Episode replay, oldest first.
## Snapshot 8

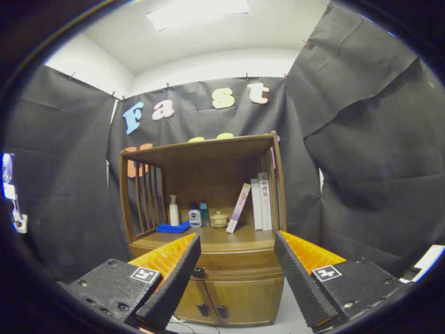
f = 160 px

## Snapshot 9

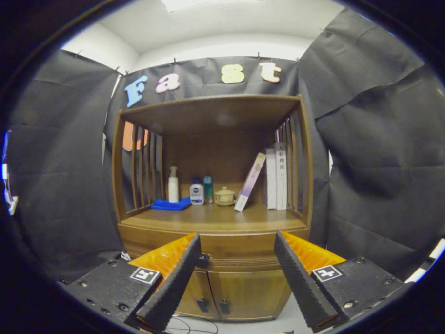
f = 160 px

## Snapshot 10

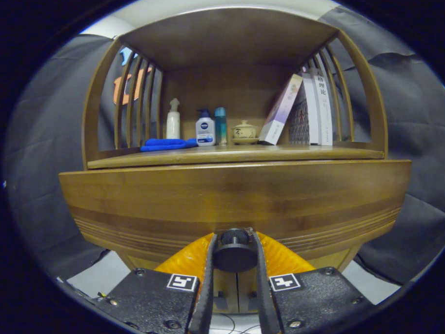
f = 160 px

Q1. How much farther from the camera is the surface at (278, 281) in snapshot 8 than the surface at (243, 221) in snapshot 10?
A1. 20.4 cm

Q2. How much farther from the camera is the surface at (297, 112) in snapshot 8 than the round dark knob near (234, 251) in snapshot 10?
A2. 102.7 cm

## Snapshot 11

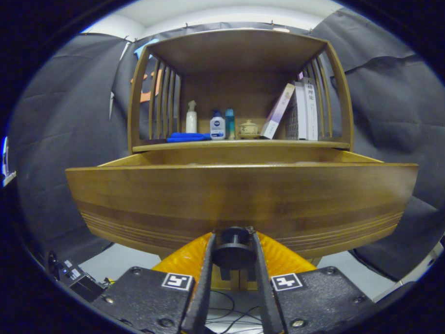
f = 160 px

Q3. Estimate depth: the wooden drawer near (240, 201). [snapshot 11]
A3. about 13.6 cm

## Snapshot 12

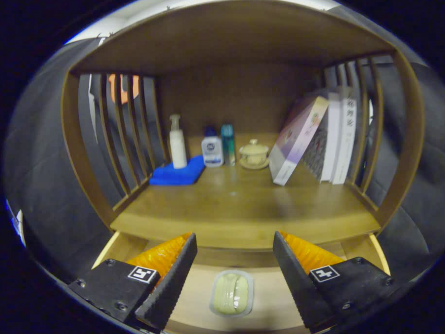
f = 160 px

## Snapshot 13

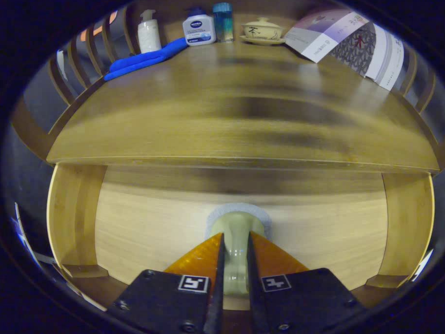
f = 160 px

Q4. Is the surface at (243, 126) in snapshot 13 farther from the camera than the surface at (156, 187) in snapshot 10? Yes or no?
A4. no

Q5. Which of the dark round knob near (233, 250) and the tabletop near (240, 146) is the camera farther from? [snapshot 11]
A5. the tabletop

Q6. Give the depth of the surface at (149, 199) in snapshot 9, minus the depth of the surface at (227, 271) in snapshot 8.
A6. 19.4 cm

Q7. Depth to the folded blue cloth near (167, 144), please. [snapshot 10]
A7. about 40.0 cm

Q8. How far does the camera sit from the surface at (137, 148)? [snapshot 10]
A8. about 38.5 cm

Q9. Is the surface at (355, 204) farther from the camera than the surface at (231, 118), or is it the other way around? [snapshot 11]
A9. the surface at (231, 118)

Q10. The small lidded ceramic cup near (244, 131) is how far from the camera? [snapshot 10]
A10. about 44.1 cm

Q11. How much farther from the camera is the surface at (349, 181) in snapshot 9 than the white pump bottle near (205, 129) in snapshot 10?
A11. 20.6 cm

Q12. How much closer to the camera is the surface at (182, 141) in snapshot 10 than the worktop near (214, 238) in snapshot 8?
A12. 13.8 cm

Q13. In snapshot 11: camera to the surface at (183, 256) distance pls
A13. about 9.2 cm

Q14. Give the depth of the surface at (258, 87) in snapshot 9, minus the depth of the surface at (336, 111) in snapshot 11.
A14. 27.9 cm

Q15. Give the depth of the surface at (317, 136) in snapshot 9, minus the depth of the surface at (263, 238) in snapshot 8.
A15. 46.6 cm

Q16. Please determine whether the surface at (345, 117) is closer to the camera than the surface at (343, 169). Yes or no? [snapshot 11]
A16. no

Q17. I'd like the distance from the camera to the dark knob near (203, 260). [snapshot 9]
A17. about 31.2 cm

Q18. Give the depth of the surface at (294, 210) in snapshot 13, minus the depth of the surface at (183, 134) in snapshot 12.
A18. -31.1 cm

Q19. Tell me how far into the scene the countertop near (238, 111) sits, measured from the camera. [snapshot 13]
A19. about 9.8 cm

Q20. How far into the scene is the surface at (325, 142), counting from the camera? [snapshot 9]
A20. about 90.9 cm

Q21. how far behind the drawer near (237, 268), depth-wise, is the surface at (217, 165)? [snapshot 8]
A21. about 42.4 cm

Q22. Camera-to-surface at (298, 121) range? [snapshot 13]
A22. about 9.1 cm

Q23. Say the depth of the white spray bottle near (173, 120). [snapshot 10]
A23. about 47.8 cm

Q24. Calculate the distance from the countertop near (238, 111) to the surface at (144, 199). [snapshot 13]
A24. about 16.2 cm

